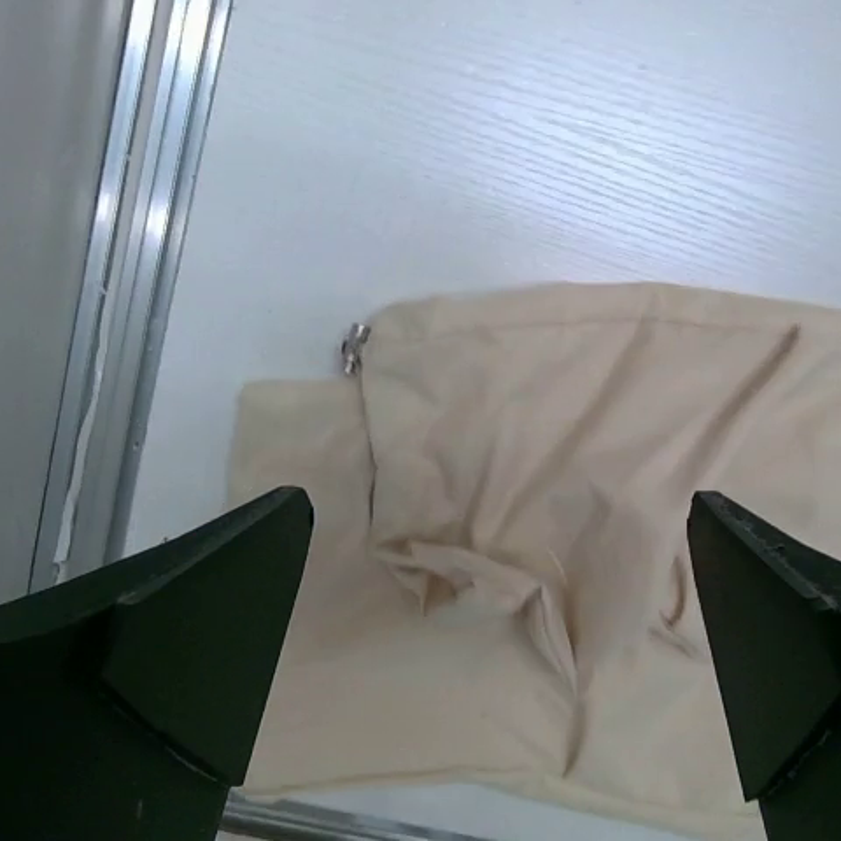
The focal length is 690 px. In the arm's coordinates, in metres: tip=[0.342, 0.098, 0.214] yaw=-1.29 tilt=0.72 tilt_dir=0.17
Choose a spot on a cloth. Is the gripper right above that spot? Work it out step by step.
Cloth: pixel (500, 629)
Going straight down, the gripper lands at: (473, 393)
Error right in the image ≈ 0.014 m
Error up in the image ≈ -0.131 m
Image right, in the arm's axes = (cos(yaw), sin(yaw)) = (cos(-1.29), sin(-1.29)) = (0.277, -0.961)
Image up, in the arm's axes = (-sin(yaw), cos(yaw)) = (0.961, 0.277)
Move = error right × image right + error up × image up = 0.014 × (0.277, -0.961) + (-0.131) × (0.961, 0.277) = (-0.122, -0.050) m
Goal = tip + move = (0.342, 0.098) + (-0.122, -0.050) = (0.220, 0.048) m
Length of the move = √((-0.122)² + (-0.050)²) = 0.132 m
Lined up (within 0.02 m)? 0.132 ≥ 0.02, so no
